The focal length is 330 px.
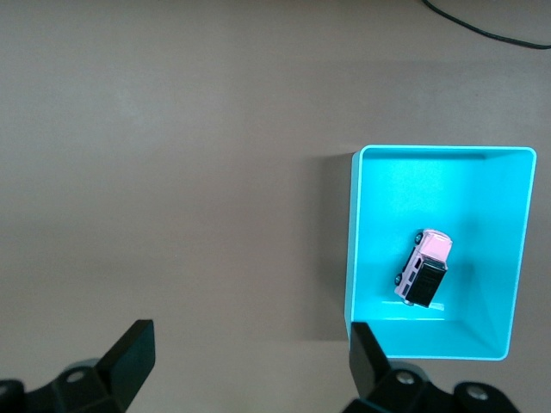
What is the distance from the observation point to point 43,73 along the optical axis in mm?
525

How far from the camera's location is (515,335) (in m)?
0.572

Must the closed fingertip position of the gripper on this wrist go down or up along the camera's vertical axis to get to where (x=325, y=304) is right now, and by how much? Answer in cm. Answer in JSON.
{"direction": "down", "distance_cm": 10.6}

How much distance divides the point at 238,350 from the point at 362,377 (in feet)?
1.673

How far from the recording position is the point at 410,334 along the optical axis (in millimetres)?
525

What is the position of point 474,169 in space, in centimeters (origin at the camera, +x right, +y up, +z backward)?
(31.5, 6.1, -52.8)

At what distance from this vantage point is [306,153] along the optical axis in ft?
1.751

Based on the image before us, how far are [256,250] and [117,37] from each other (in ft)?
1.318

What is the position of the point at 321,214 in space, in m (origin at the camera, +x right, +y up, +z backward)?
(0.072, -0.011, -0.548)

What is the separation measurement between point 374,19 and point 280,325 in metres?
0.517

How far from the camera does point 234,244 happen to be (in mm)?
559

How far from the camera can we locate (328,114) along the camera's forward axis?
0.524 metres

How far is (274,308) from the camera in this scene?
0.575 m

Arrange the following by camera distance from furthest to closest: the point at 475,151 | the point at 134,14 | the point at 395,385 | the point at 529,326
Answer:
1. the point at 529,326
2. the point at 134,14
3. the point at 475,151
4. the point at 395,385

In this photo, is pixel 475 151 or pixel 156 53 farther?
pixel 156 53

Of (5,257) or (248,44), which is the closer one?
(248,44)

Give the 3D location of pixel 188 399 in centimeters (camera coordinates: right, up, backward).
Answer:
(-16.3, -35.2, -60.7)

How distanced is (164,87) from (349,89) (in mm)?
291

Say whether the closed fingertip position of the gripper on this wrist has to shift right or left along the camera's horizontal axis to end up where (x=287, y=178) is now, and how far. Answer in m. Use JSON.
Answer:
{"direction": "right", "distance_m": 0.026}

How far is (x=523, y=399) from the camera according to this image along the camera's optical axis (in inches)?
23.10

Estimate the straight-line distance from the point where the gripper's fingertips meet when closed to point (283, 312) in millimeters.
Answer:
430

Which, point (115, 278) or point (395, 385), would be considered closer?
point (395, 385)

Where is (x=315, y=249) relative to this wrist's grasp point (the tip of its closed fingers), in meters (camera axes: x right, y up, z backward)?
(0.074, -0.011, -0.393)

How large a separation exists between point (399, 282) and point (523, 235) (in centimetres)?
18.5

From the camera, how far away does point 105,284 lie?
57.6 centimetres

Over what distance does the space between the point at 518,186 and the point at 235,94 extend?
429 millimetres

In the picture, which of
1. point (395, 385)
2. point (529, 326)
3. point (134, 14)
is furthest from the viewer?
point (529, 326)
